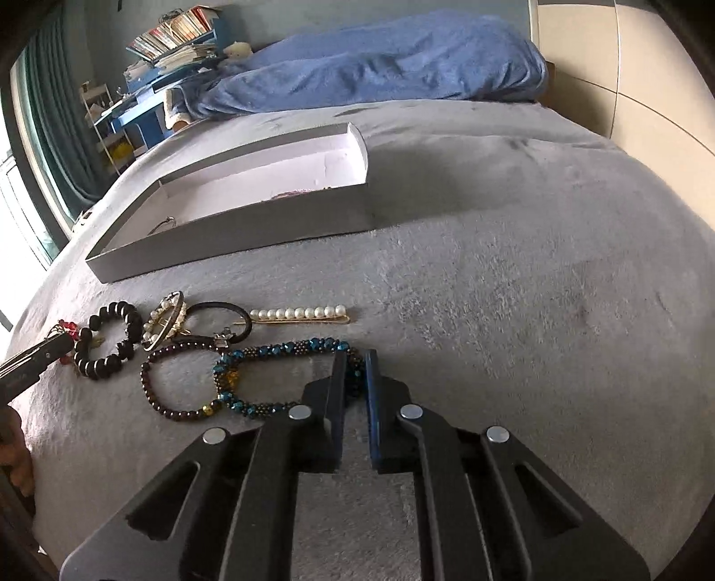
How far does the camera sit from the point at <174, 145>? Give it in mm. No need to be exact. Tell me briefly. Roughly 596 mm.
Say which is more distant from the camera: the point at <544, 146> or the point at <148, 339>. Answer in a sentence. I think the point at <544, 146>.
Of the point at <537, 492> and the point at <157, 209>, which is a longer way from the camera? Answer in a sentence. It's the point at <157, 209>.
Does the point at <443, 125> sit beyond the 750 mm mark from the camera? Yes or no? No.
